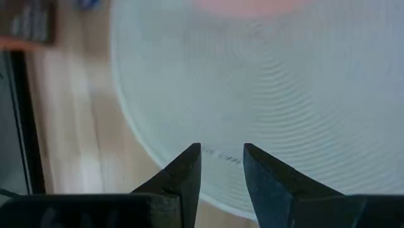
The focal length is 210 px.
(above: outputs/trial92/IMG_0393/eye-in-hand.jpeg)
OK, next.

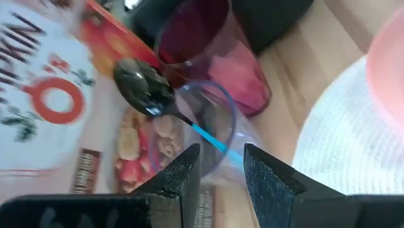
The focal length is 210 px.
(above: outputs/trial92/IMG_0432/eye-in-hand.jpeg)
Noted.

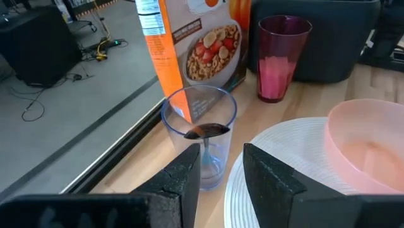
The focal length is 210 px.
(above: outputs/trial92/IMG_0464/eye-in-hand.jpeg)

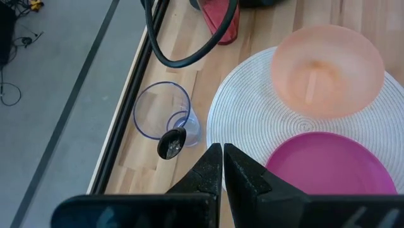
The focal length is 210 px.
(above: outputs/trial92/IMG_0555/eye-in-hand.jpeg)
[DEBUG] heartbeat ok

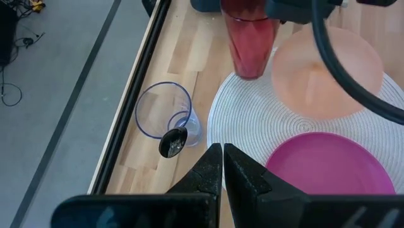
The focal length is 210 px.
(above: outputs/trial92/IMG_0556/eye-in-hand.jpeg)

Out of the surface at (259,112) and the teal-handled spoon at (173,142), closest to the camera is the teal-handled spoon at (173,142).
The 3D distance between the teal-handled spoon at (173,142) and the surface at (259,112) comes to 22.5 centimeters.
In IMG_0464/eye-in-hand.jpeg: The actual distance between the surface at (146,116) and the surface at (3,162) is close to 167.4 centimeters.
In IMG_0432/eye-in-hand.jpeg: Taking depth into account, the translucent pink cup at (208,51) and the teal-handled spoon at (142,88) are 7.2 centimeters apart.
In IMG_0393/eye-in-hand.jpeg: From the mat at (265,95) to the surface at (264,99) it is 0.5 centimeters.
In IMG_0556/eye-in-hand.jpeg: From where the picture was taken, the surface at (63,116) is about 156.5 centimeters away.
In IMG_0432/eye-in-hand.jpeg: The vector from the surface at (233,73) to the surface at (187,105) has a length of 6.2 centimeters.
